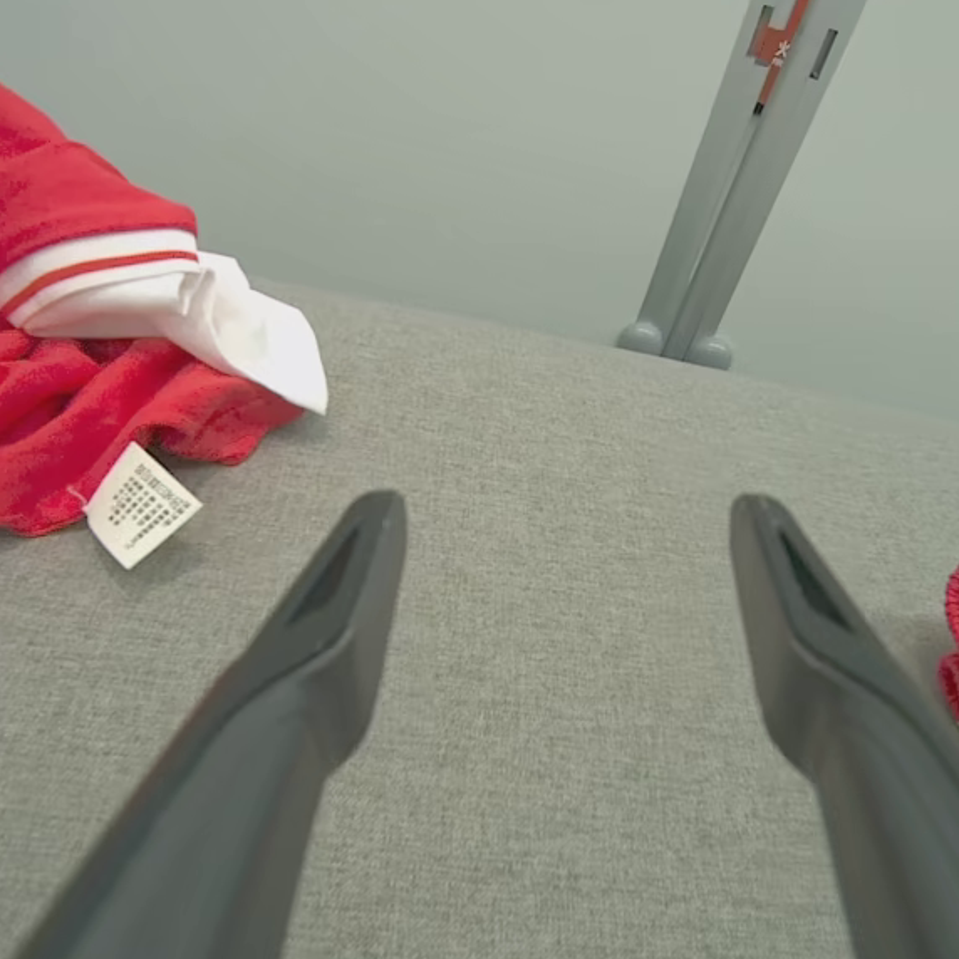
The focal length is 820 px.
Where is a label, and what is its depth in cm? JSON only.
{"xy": [145, 503], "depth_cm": 22.5}
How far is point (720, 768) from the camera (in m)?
0.229
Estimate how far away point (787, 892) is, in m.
0.207
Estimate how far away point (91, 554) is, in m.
0.233
